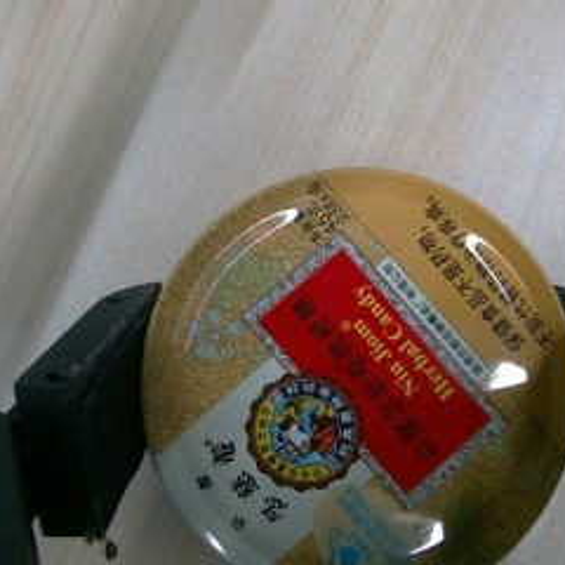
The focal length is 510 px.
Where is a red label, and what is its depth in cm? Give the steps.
Pixel: (335, 326)
Endpoints: (300, 286), (448, 456)
Size in pixels = √((448 − 300)² + (456 − 286)²) = 225 px
Real size ≈ 3.2 cm
Depth = focal length × real size / size in pixels = 510 × 3.2 / 225 = 7.3 cm
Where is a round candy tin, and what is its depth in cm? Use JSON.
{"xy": [361, 380], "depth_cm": 7.2}
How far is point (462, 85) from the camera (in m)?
0.109
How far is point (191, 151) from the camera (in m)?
0.108
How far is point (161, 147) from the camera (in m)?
0.108
